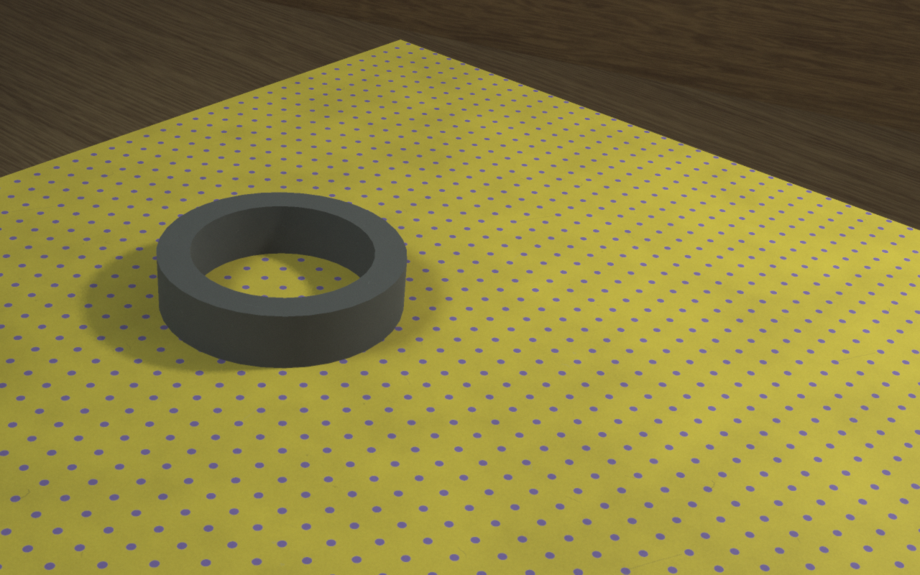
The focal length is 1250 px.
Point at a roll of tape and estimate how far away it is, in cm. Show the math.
Pixel: (281, 320)
Endpoints: (157, 279), (405, 279)
Size in the image = 405 − 157 = 248 px
Actual size ≈ 9.8 cm
Depth = focal length × actual size / size in the image = 1250 × 9.8 / 248 = 49.4 cm
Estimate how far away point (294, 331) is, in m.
0.477
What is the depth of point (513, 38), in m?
3.059
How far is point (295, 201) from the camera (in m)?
0.553
